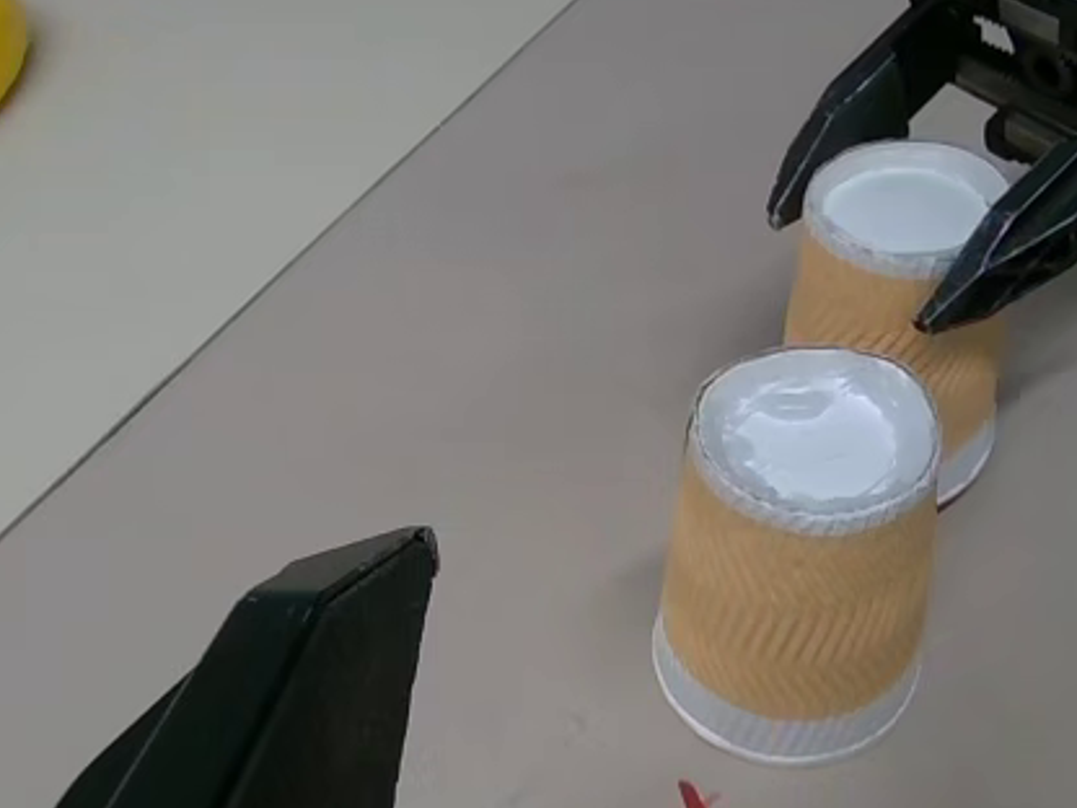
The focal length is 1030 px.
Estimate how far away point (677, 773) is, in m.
0.247
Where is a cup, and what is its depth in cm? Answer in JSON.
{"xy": [796, 599], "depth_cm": 20.9}
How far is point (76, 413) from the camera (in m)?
0.329
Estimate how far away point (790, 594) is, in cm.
20.9
